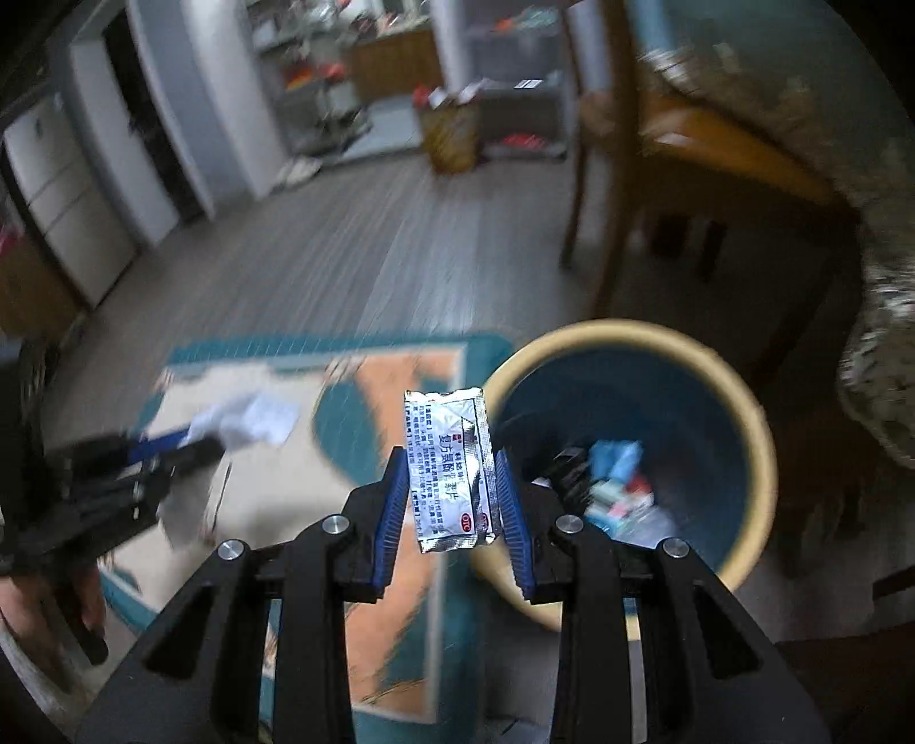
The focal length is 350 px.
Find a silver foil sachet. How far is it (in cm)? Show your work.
Pixel: (452, 470)
Opposite edges: (442, 393), (460, 548)
Apparent span = √((460 − 442)² + (548 − 393)²) = 156 px
Real span ≈ 6.0 cm
Depth = focal length × real span ÷ apparent span = 350 × 6.0 ÷ 156 = 13.5 cm
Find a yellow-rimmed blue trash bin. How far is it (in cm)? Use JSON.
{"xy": [744, 412], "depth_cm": 22.3}
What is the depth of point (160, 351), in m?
0.879
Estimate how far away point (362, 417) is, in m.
0.322
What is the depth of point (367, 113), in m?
1.937
